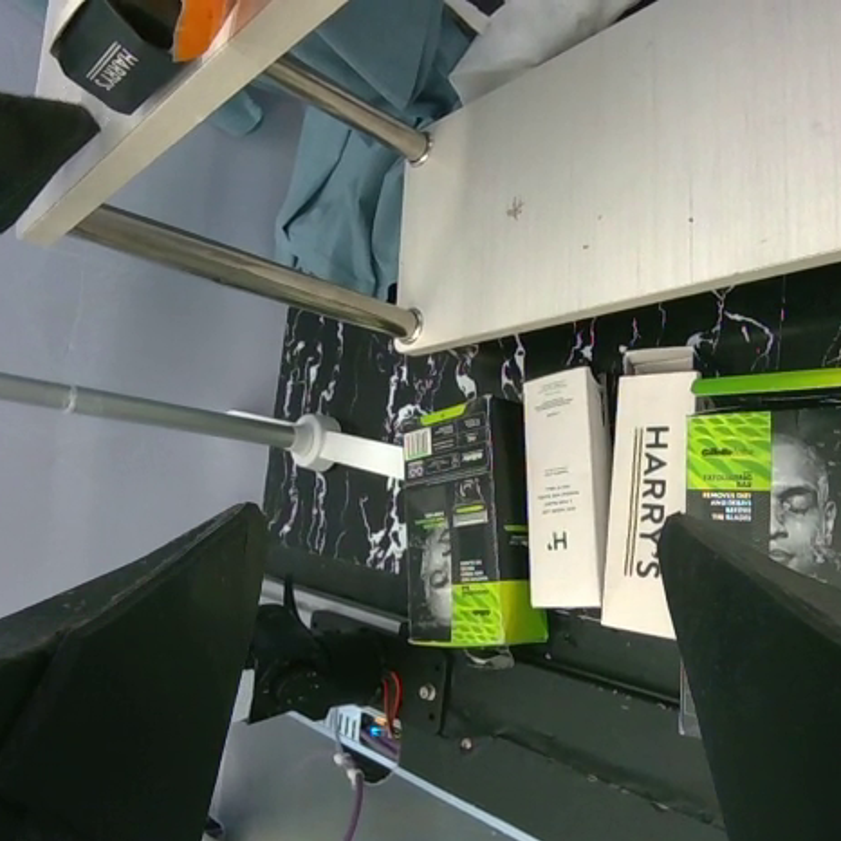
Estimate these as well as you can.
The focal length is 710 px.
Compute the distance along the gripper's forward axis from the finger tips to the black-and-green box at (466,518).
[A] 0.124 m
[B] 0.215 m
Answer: [B]
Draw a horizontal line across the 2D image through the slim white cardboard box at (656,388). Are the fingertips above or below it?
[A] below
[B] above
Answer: [A]
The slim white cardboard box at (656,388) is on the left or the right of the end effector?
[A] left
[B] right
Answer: [B]
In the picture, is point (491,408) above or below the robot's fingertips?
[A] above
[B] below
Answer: [A]
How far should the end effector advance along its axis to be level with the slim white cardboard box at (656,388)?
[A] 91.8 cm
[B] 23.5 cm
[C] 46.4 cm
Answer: [B]
